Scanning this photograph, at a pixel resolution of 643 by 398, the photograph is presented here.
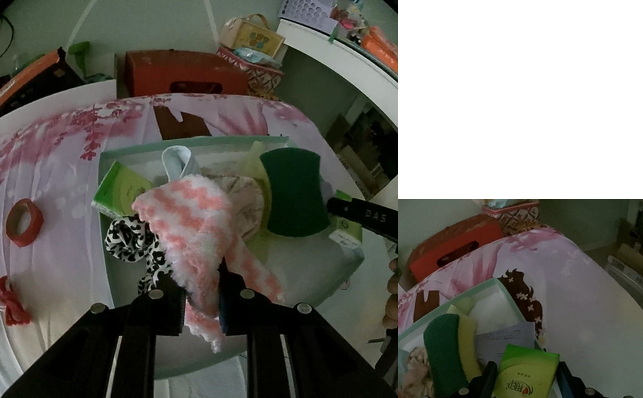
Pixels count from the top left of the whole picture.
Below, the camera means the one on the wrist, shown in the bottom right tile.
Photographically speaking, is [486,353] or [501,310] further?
[501,310]

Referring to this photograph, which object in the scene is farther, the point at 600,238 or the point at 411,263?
the point at 600,238

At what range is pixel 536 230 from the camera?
0.392 metres

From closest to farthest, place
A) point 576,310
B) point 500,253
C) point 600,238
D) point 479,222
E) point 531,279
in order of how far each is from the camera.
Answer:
point 576,310 → point 531,279 → point 500,253 → point 479,222 → point 600,238

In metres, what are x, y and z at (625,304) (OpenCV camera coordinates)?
(0.184, 0.001, 0.199)

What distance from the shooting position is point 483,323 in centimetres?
20.6

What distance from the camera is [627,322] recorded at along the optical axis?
0.176 m

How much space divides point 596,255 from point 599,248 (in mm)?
156

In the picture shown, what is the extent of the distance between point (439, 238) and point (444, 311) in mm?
401

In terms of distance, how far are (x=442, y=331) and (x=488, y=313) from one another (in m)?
0.100

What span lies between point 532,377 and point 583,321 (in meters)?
0.124

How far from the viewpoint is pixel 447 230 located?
503mm

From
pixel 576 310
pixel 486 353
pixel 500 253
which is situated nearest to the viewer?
pixel 486 353

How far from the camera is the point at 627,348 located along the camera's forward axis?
0.492 ft

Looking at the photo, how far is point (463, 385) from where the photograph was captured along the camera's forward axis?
0.331 feet

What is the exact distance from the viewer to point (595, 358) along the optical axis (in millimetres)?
149

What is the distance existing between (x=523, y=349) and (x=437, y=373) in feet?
0.314

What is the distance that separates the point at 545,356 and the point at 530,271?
191 millimetres

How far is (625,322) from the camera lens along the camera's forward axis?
6.94 inches

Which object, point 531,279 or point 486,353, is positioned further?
point 531,279

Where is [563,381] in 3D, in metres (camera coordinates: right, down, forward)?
(0.031, 0.058, 0.085)

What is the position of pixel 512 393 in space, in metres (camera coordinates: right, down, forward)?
(-0.006, 0.071, 0.089)

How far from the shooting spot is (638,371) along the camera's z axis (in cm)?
12.5
